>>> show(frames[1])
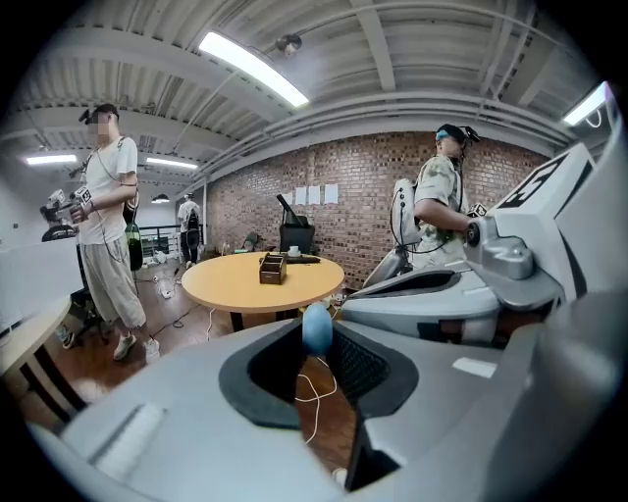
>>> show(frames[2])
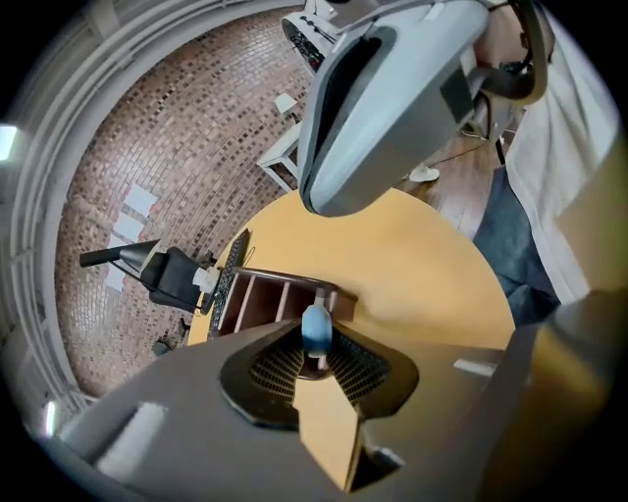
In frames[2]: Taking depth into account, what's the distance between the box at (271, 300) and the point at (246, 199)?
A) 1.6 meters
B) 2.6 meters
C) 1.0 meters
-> A) 1.6 meters
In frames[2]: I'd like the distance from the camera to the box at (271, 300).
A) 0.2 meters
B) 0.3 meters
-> A) 0.2 meters
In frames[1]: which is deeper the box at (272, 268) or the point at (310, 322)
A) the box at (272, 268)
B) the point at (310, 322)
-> A) the box at (272, 268)
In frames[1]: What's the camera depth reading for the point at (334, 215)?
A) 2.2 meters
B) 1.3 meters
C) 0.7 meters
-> A) 2.2 meters
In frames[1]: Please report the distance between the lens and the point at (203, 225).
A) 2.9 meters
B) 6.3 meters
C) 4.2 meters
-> C) 4.2 meters
